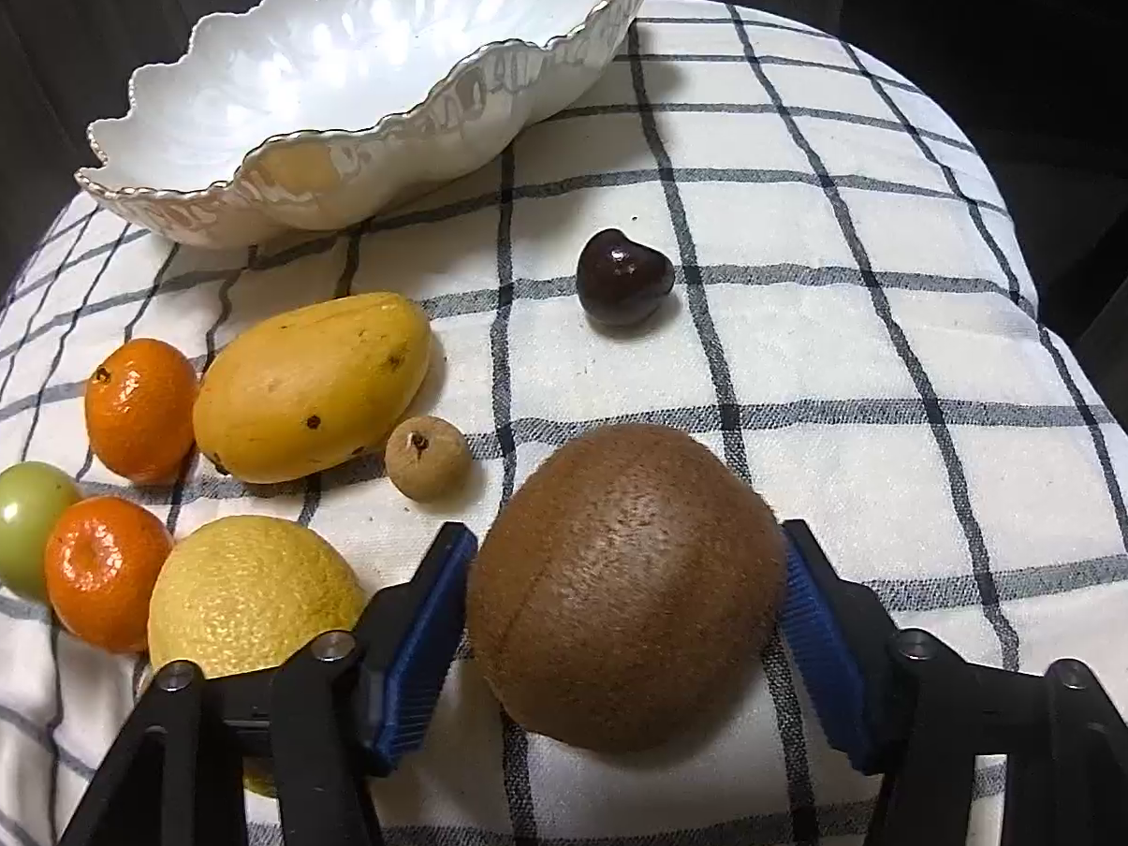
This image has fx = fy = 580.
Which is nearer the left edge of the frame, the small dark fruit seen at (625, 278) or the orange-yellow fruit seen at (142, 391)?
The orange-yellow fruit.
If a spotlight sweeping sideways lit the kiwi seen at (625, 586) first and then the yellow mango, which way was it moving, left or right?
Left.
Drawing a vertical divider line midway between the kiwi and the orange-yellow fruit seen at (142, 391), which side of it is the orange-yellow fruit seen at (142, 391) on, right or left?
Left.
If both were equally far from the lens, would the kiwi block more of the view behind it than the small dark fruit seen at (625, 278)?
Yes.
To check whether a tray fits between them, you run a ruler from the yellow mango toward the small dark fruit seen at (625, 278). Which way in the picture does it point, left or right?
Right.
